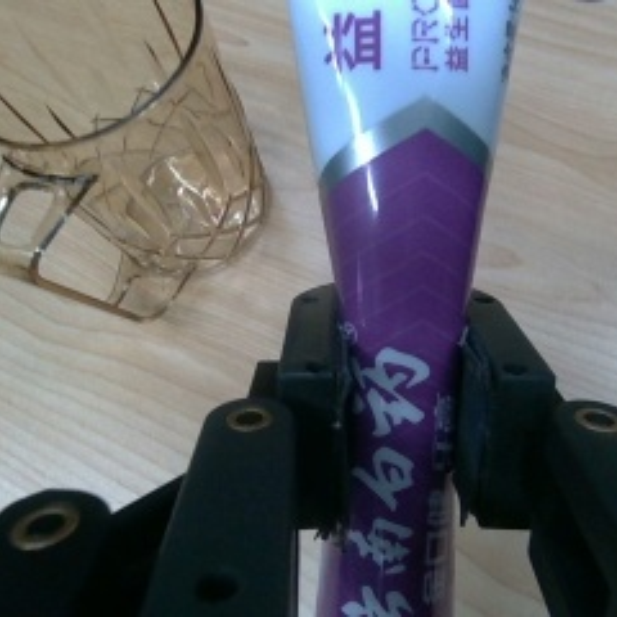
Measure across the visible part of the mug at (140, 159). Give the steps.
Real size ≈ 8.6 cm
Edges: (3, 159), (258, 159)
Apparent size = 258 - 3 = 255 px
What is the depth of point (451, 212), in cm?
7.9
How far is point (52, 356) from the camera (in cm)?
23.7
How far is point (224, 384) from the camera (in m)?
0.223
